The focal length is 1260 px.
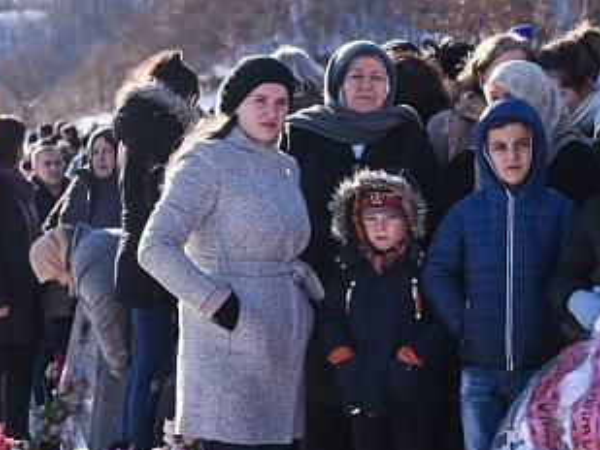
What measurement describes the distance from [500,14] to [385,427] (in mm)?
22796

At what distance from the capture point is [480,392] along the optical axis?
4148mm

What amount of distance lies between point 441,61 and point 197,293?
2921mm

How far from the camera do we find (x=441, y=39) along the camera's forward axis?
666 cm

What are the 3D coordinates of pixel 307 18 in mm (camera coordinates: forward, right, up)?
(79917, 519, 12980)

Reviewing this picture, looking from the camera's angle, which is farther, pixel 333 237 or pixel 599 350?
pixel 333 237

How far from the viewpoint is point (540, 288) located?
4.09 m

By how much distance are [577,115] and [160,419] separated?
2.39 meters

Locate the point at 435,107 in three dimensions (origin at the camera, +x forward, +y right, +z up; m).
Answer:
(5.52, 0.60, 0.51)

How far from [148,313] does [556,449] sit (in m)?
2.40

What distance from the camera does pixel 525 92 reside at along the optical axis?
4.53 metres

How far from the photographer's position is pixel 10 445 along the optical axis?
6362 millimetres

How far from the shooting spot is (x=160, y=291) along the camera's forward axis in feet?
18.2

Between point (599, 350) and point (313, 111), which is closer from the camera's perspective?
point (599, 350)

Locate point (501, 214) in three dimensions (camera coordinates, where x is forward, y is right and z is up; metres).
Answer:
(4.14, 0.67, 0.04)

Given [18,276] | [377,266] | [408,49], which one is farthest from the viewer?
[18,276]

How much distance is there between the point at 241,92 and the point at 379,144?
89 cm

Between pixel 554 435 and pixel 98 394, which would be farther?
pixel 98 394

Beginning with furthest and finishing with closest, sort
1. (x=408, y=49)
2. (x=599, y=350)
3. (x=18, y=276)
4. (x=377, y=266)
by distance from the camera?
1. (x=18, y=276)
2. (x=408, y=49)
3. (x=377, y=266)
4. (x=599, y=350)

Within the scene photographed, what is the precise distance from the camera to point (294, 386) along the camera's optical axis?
3.95 m

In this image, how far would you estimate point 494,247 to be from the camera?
4.12m

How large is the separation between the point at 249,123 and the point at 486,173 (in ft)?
2.70

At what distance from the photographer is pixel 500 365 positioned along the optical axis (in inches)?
161
